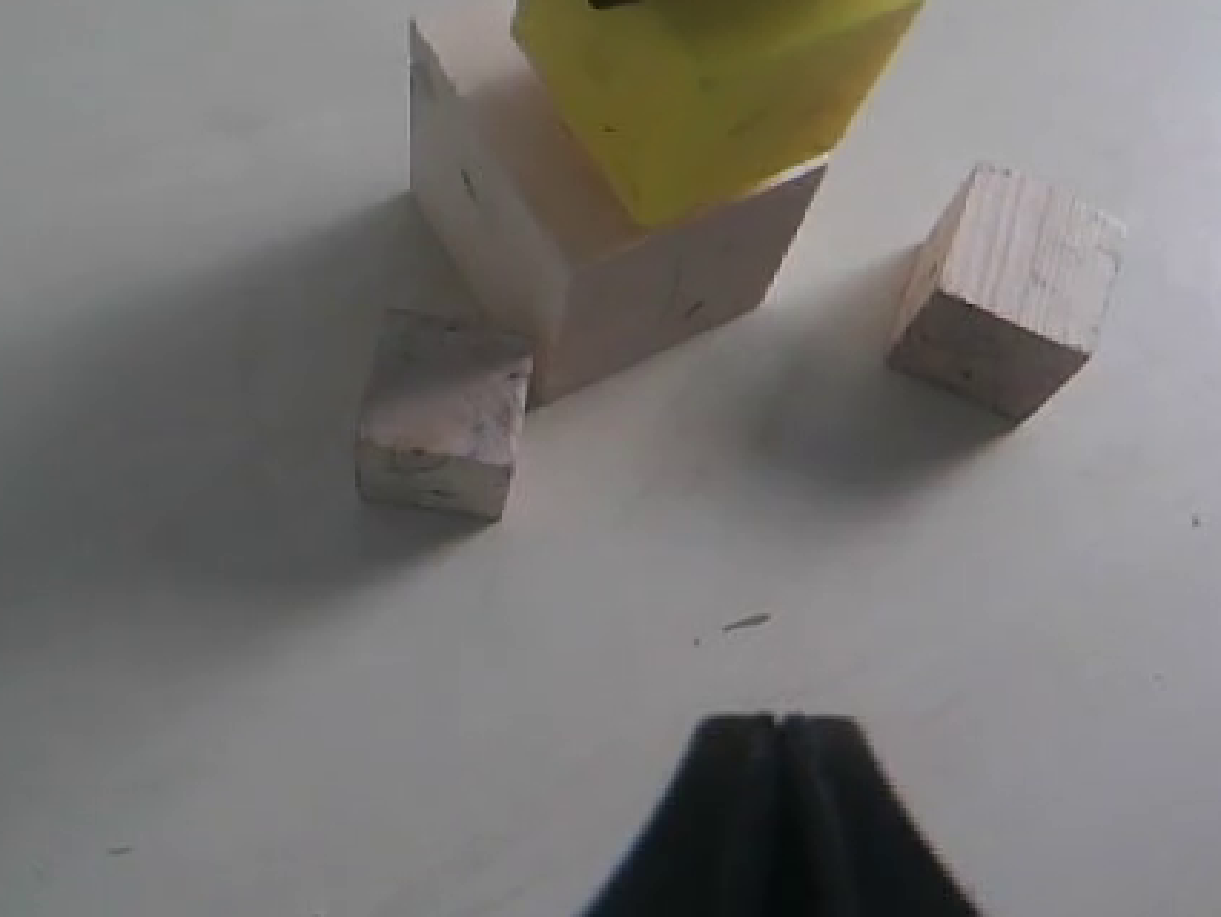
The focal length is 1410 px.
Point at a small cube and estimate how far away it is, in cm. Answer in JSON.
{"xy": [1016, 273], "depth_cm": 40.1}
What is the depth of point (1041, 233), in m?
0.409
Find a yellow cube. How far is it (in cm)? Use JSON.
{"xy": [703, 87], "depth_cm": 28.1}
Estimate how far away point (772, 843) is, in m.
0.095
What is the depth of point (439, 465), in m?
0.358
